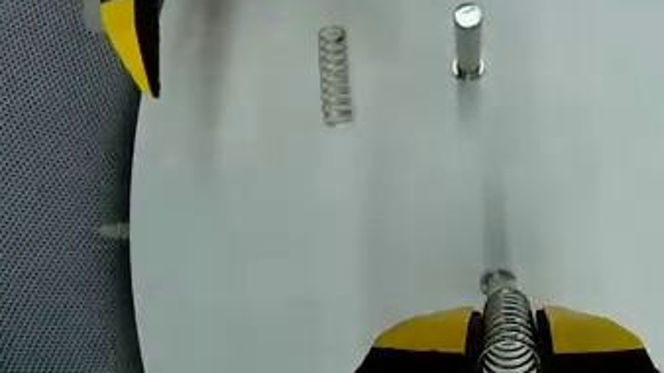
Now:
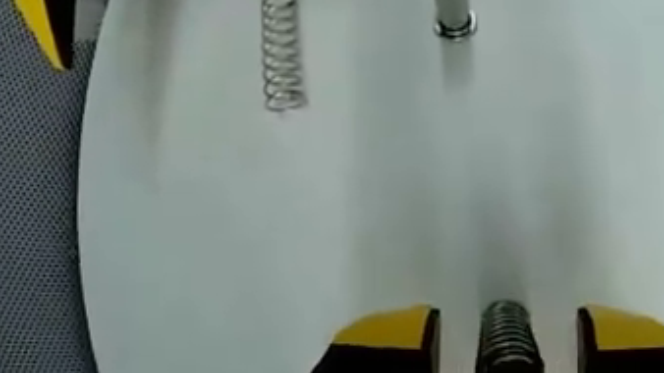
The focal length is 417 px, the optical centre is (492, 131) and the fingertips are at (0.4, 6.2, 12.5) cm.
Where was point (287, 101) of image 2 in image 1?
[339, 117]
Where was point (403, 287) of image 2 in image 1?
[418, 291]
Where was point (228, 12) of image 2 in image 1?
[281, 28]
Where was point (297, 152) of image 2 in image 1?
[345, 159]
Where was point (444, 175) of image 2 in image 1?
[455, 194]
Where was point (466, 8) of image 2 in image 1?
[478, 58]
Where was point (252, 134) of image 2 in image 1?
[308, 142]
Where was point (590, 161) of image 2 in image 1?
[566, 187]
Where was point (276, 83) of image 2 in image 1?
[330, 102]
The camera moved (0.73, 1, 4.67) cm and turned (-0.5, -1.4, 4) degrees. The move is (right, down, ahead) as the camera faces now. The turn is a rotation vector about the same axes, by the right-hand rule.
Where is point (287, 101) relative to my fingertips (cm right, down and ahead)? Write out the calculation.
Same point in image 1: (339, 117)
Lens distortion: too large to triangulate
Depth ≈ 14.9 cm
Right of the camera ≈ -8.0 cm
Down from the camera ≈ -1.2 cm
Offset = (right, down, depth) − fingertips = (-8.0, -1.2, 14.9) − (0.4, 6.2, 12.5) = (-8.4, -7.4, 2.4) cm
Between the fingers? no
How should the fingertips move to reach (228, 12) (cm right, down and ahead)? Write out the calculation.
Same point in image 1: (281, 28)
Lens distortion: too large to triangulate
Depth ≈ 16.0 cm
Right of the camera ≈ -12.2 cm
Down from the camera ≈ -5.5 cm
Offset = (right, down, depth) − fingertips = (-12.2, -5.5, 16.0) − (0.4, 6.2, 12.5) = (-12.6, -11.7, 3.5) cm
Between the fingers? no
